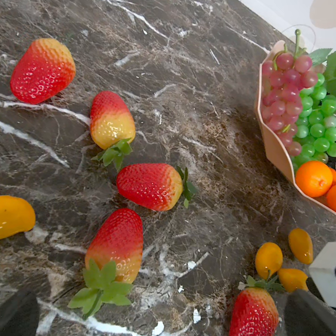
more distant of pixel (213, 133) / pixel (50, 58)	Pixel (213, 133).
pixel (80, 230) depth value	0.203 meters.
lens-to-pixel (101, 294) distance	0.177 meters.
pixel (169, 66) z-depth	0.325 meters.
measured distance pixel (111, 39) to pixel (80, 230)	0.205 meters.
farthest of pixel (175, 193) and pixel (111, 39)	Pixel (111, 39).
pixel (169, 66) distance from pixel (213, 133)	0.098 meters.
